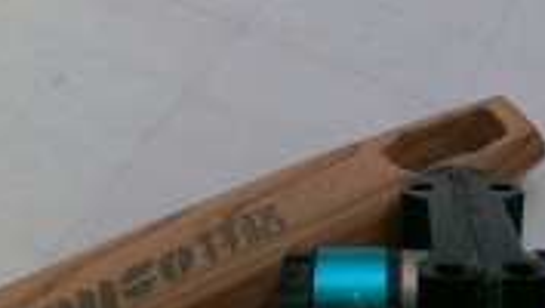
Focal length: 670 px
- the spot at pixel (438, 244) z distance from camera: 3.0 inches
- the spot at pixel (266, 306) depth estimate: 3.5 inches
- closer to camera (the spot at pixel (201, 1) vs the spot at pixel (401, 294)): the spot at pixel (401, 294)
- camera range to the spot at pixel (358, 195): 3.7 inches
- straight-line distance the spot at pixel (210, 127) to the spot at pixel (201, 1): 1.3 inches
